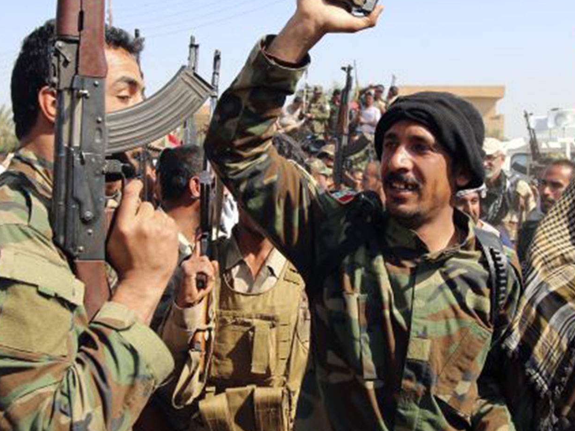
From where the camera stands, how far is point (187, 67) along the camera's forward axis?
3.30m

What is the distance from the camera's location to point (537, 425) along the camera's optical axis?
8.96 ft

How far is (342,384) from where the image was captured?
117 inches

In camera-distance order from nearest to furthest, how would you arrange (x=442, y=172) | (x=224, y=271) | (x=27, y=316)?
(x=27, y=316) < (x=442, y=172) < (x=224, y=271)

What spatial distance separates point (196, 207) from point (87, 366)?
2.83 meters

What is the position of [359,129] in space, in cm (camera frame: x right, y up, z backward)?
(130, 156, -1654)

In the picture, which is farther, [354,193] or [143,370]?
[354,193]

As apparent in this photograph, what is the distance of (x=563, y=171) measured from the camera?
837cm

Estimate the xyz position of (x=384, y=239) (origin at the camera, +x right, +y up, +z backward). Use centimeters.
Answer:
(32, -8, -306)

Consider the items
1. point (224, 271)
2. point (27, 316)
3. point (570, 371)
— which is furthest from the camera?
point (224, 271)

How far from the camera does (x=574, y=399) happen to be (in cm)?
262

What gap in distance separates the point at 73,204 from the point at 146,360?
1.42ft

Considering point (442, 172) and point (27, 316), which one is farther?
point (442, 172)

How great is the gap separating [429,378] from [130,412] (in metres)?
1.03

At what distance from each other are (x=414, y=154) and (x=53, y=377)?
1489mm

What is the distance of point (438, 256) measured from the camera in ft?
9.70

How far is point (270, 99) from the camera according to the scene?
2775 mm

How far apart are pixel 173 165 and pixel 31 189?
250 cm

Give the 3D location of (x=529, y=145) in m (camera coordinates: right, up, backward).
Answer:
(5.44, 1.58, -20.72)

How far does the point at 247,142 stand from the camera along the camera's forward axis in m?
2.85

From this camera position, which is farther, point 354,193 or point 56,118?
point 354,193

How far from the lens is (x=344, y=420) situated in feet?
9.64

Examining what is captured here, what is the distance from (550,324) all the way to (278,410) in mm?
1596
